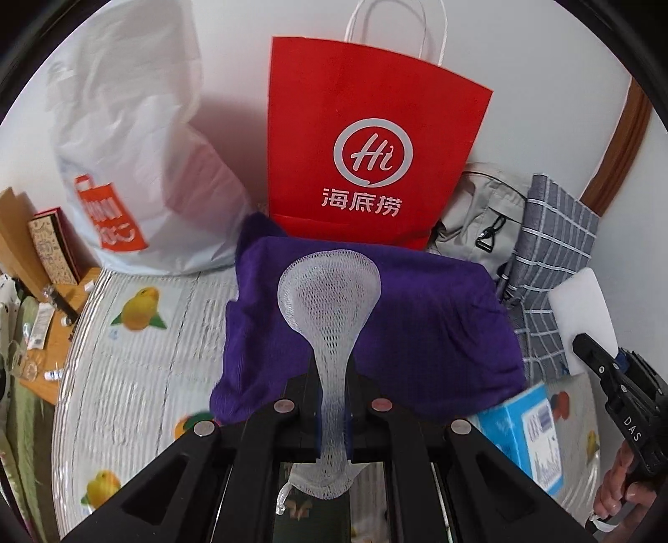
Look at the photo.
Operator: What depth would a depth sensor at the camera report for point (x=285, y=264)?
Robot: 307 millimetres
Operator: what depth is point (x=282, y=187) at
Robot: 281 millimetres
Operator: is the camera less than 570 millimetres away from point (x=449, y=314)
Robot: yes
Operator: How far into the scene is point (x=347, y=202), counting from the camera?
Robot: 295 millimetres
Operator: Point (x=303, y=206) — depth?
Robot: 304 millimetres
Operator: how far is point (x=285, y=264) from point (x=500, y=266) in real life
Robot: 332 millimetres
Operator: What's the depth to point (x=413, y=155)?
Robot: 240 millimetres
Operator: Depth to point (x=500, y=266), please.
Robot: 348 millimetres
